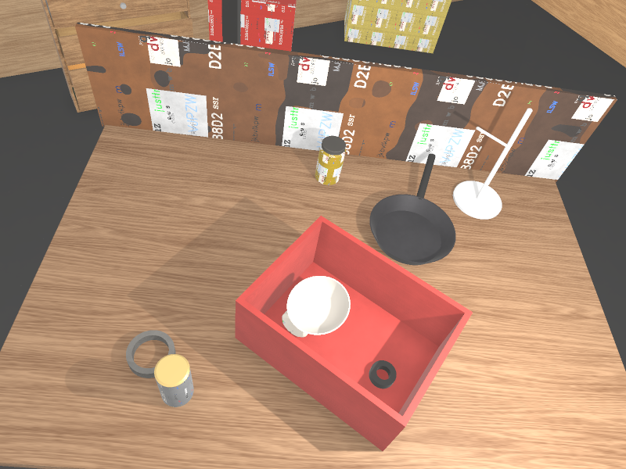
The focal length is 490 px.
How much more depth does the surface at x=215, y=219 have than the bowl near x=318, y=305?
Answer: about 0.22m
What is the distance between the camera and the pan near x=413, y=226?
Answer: about 1.39m
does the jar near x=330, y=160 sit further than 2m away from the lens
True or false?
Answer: false
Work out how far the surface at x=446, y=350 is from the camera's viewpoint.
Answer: about 0.98m
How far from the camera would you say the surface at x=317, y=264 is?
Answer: about 1.27m
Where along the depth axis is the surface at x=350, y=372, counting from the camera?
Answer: about 1.10m
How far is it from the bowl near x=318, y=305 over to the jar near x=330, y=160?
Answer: about 0.45m
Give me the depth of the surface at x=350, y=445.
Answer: about 1.01m
